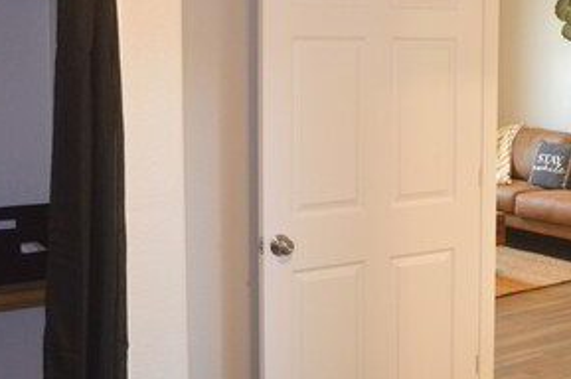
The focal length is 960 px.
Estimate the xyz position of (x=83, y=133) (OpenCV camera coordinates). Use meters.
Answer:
(-0.48, -0.14, 2.44)

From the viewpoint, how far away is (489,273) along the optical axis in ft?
12.5

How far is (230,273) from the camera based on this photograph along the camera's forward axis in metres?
3.57

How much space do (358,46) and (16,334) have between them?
1.45m

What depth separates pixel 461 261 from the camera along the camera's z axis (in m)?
3.73

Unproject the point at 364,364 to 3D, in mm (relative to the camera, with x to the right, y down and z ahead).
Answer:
(292, 639, 3570)

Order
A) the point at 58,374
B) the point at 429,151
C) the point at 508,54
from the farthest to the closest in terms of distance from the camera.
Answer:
the point at 508,54 → the point at 429,151 → the point at 58,374

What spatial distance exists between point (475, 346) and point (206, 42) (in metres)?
1.58

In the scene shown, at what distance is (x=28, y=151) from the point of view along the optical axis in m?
3.06

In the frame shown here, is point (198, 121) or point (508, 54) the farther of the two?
point (508, 54)

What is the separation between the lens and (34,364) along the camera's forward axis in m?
3.16

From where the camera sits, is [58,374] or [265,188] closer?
[58,374]

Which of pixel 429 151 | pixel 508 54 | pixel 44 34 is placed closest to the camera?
pixel 44 34

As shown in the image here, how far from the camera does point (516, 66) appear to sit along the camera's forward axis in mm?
8203

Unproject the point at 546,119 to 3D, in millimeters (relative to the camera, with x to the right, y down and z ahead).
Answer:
(2197, -587, 7931)

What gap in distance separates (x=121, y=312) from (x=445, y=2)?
176 centimetres

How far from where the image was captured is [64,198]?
2.46 meters

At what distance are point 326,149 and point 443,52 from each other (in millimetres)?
607

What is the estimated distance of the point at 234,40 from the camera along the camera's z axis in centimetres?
348

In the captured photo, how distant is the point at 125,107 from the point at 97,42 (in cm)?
21

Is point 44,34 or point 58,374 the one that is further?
point 44,34

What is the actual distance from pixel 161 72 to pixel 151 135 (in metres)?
0.17

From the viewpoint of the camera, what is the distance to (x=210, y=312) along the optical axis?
3551mm
